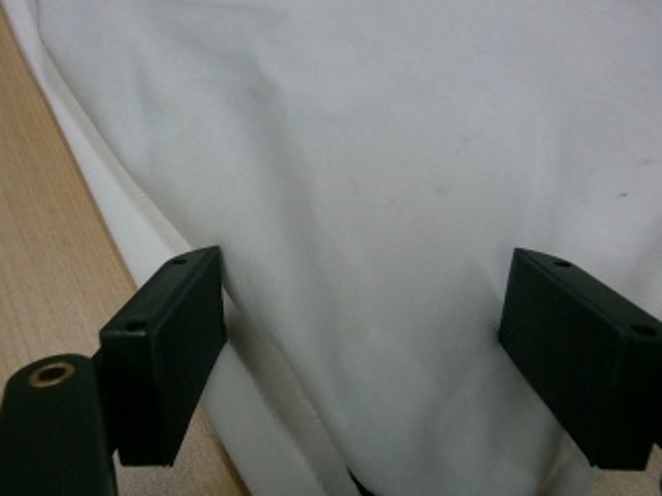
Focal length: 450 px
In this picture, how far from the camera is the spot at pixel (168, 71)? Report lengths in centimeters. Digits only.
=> 13.2
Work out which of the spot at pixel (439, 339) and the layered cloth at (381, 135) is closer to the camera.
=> spot at pixel (439, 339)
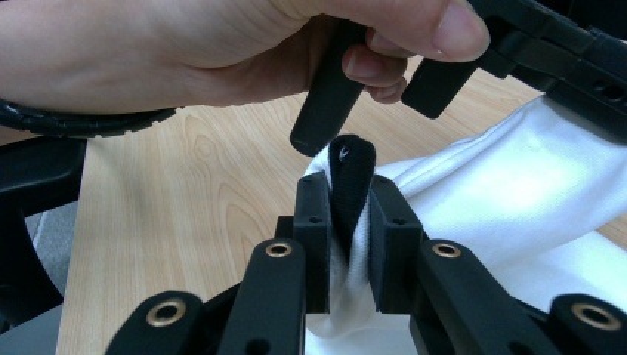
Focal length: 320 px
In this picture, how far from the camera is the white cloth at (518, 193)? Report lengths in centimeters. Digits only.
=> 9.7
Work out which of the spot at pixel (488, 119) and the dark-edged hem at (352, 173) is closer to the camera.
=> dark-edged hem at (352, 173)
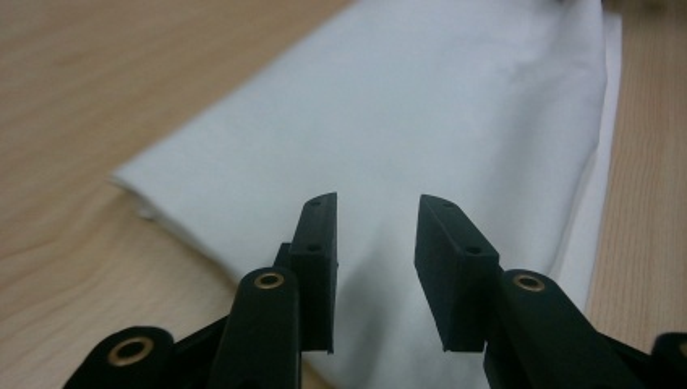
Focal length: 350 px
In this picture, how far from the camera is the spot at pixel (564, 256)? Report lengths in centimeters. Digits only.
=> 15.5
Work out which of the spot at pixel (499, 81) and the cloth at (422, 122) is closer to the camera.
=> cloth at (422, 122)
